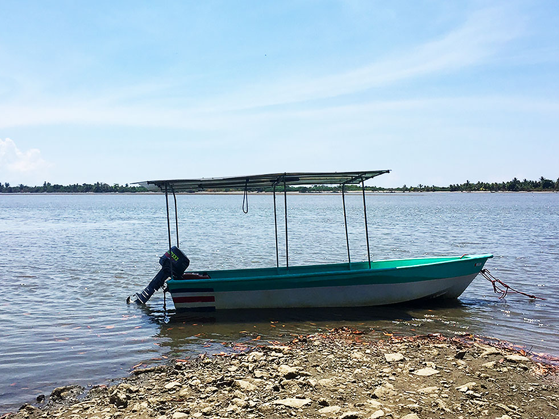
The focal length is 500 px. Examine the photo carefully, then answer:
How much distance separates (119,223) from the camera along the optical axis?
145 feet

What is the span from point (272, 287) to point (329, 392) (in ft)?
17.8

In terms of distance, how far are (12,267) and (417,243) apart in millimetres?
19411

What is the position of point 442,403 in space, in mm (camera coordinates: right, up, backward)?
(2000, -2394, -6312)

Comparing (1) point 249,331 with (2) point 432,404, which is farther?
(1) point 249,331

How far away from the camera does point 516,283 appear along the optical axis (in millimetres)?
16179

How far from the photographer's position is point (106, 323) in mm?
11523

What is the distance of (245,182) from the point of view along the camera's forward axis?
12.7 meters

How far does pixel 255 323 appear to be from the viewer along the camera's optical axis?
37.4 feet

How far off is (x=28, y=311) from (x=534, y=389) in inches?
447

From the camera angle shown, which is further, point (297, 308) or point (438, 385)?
point (297, 308)

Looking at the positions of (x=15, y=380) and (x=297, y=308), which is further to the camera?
(x=297, y=308)

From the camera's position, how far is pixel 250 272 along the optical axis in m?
14.0

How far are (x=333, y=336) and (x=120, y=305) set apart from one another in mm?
6226

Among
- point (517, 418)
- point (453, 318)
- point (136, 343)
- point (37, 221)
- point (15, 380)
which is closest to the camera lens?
point (517, 418)

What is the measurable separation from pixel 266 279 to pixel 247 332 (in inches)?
63.3

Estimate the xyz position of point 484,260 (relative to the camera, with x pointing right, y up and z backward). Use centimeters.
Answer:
(524, -130, -1300)

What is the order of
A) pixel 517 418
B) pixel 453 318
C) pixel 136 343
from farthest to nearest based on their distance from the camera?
pixel 453 318 > pixel 136 343 > pixel 517 418

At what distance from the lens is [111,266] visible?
19978 millimetres

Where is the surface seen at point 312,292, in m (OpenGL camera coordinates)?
(0.80, -2.00, -12.21)

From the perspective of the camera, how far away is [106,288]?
15671 mm

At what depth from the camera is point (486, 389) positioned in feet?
22.7

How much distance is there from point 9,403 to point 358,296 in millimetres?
7843
